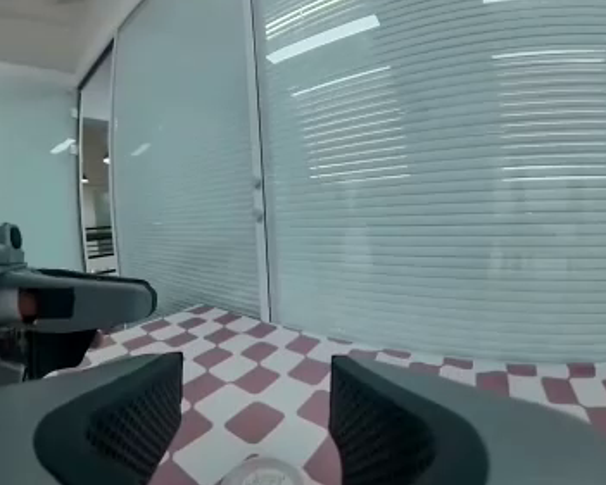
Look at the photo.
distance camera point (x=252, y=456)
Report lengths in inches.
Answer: 13.2
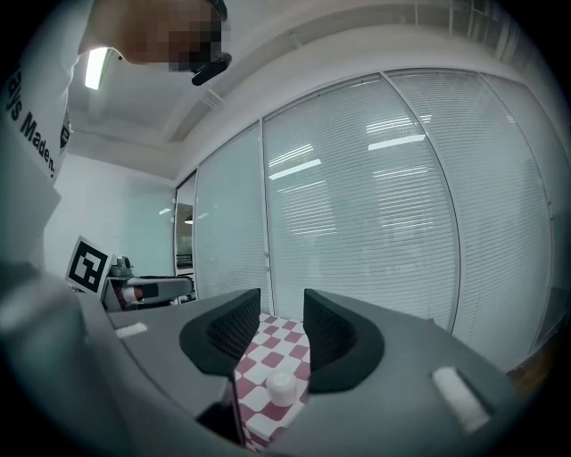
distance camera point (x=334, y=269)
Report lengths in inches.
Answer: 28.7
